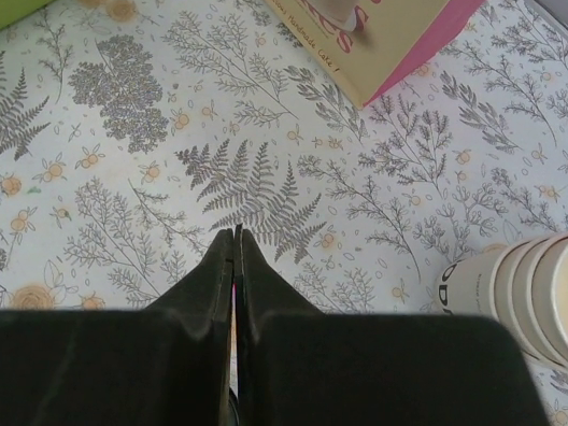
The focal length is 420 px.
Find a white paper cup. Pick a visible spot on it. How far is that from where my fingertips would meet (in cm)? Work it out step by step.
Where the fingertips would meet: pixel (235, 238), depth ≈ 14.9 cm
White paper cup: pixel (557, 308), depth ≈ 23.0 cm
Forward = object depth − fingertip depth = 23.0 − 14.9 = 8.1 cm
Right of the fingertips ≈ 17.6 cm
Down from the fingertips ≈ 4.9 cm
Total distance = √(forward² + right² + down²) = √(8.1² + 17.6² + 4.9²) = 20.0 cm
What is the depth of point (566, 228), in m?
0.404
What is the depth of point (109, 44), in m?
0.436
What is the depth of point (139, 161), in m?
0.410
